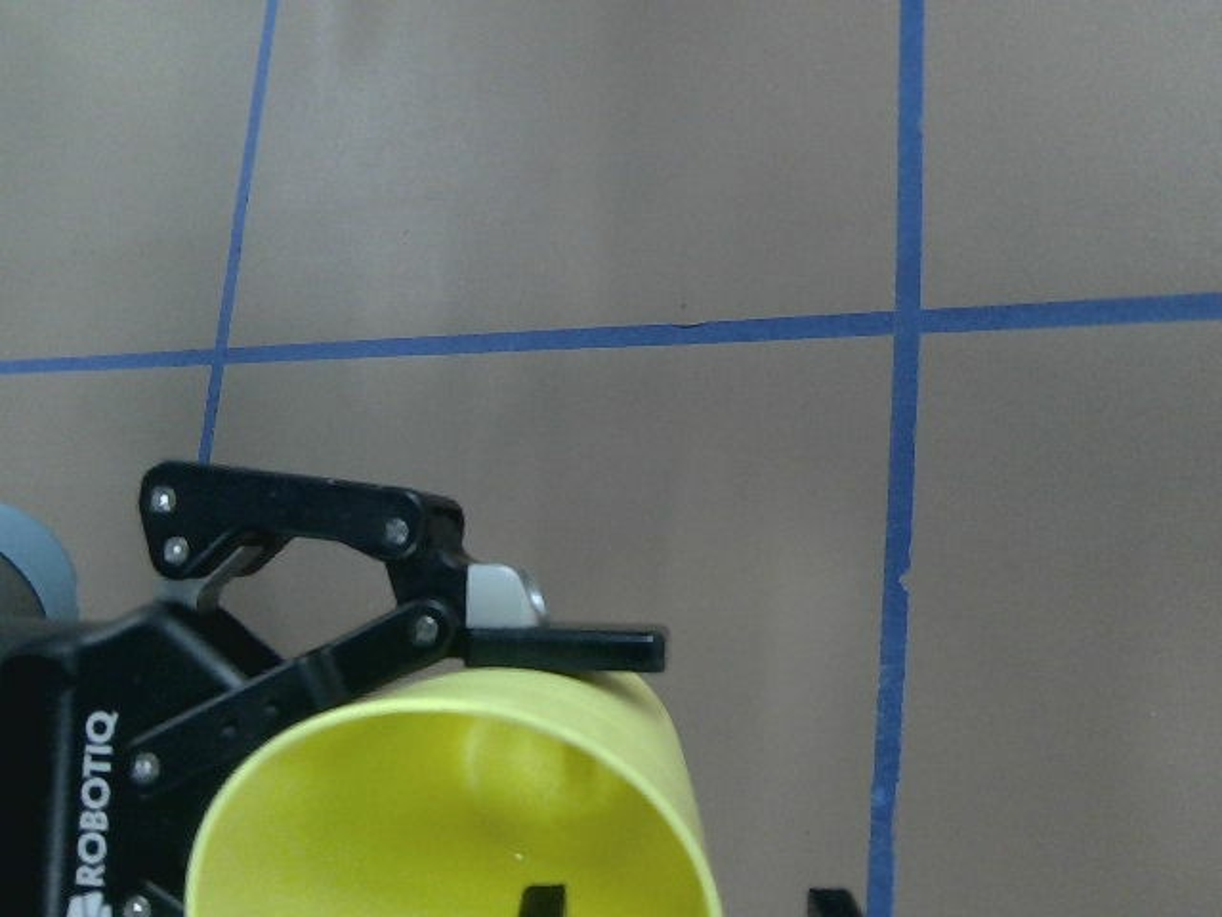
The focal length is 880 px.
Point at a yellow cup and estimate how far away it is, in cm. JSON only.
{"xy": [455, 791], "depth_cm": 19.8}
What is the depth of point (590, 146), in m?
0.440
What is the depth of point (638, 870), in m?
0.192
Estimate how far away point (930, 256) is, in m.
0.359
